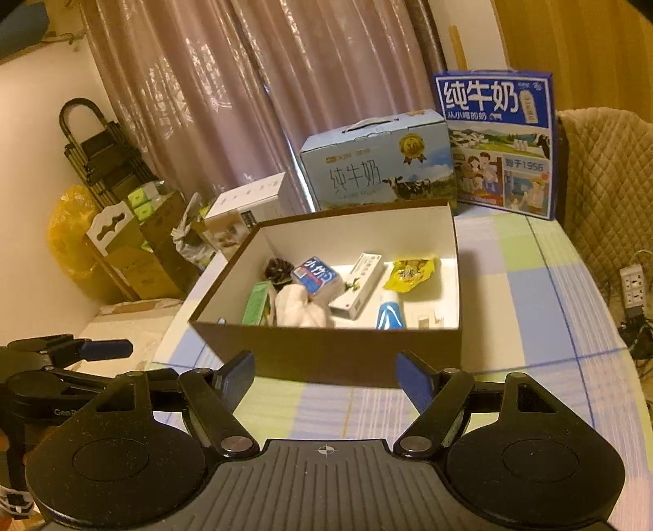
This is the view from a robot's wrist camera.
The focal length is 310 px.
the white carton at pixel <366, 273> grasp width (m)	0.05
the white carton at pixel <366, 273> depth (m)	0.49
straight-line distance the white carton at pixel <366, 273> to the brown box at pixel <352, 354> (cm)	19
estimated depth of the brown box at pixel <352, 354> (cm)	32
